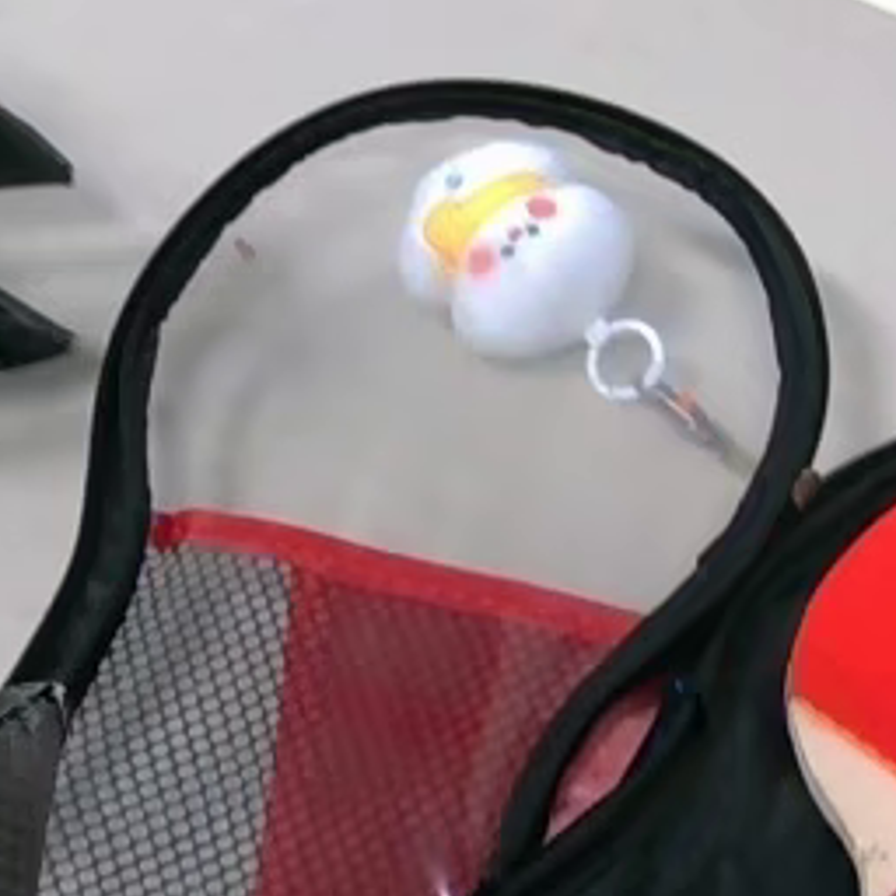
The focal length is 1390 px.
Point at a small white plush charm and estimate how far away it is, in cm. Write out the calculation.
Location: (523, 250)
Edge pixels: (431, 172), (598, 327)
Size in the image = sqrt((598 - 431)^2 + (327 - 172)^2) = 228 px
True size: about 6.8 cm
Distance from the camera = focal length * true size / size in the image = 1390 * 6.8 / 228 = 41.5 cm
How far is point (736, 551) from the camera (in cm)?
30.5
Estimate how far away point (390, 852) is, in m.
0.272
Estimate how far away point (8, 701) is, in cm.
9.9
